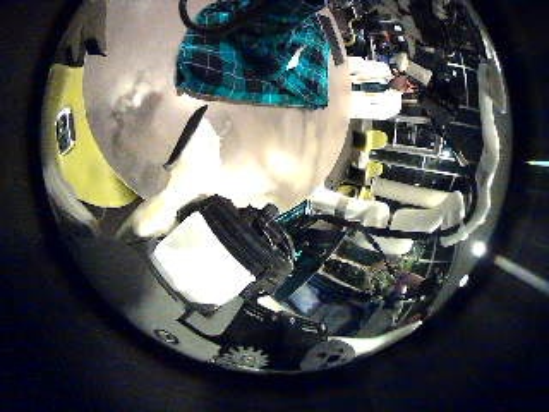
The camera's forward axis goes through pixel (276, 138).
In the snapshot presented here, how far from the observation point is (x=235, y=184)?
0.739ft

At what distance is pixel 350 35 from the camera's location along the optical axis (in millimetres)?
1555

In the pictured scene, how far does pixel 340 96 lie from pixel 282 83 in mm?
371

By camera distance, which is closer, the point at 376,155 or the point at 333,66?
the point at 333,66

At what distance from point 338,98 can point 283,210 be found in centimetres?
45.9

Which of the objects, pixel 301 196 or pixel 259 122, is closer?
pixel 259 122

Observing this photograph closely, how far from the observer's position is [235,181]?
8.84 inches

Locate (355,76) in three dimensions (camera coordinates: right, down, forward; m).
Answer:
(0.619, -0.488, 0.849)

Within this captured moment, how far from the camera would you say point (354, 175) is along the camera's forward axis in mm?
3043

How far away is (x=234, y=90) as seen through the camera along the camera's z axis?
0.581 ft

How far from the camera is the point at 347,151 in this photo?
2.69m

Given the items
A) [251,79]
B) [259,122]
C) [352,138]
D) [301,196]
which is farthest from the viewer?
[352,138]

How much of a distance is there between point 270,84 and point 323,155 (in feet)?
1.01

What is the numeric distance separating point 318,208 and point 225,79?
21.90 inches

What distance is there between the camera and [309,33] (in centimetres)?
25.4

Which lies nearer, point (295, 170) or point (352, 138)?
point (295, 170)

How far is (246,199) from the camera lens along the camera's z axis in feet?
0.80

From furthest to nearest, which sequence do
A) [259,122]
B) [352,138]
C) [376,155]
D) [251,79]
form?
[376,155] > [352,138] > [259,122] > [251,79]

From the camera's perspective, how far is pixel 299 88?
10.15 inches

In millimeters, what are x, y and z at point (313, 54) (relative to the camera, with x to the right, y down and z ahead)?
(87, -202, 267)

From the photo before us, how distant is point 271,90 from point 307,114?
0.479 feet

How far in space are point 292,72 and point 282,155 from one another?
18.0 cm

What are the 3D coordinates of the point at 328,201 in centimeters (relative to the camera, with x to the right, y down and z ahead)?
(20.6, 24.8, 46.2)
